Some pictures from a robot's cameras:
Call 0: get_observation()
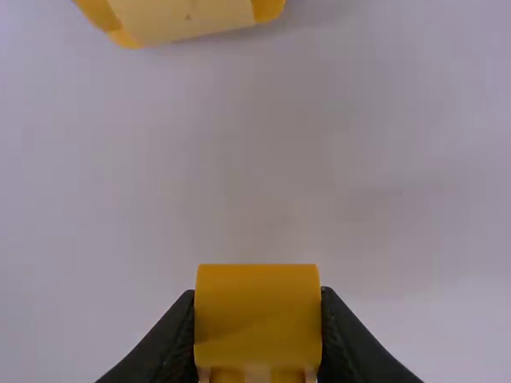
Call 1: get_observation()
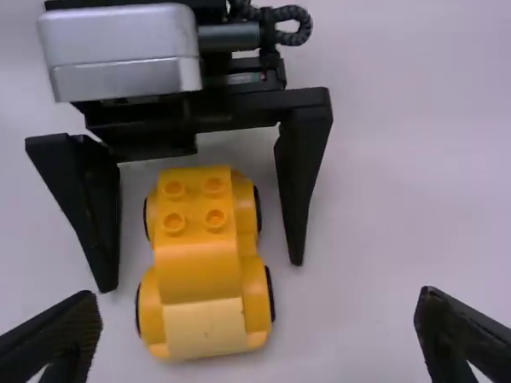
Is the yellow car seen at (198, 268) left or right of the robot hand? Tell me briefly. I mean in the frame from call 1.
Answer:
Confirmed: left.
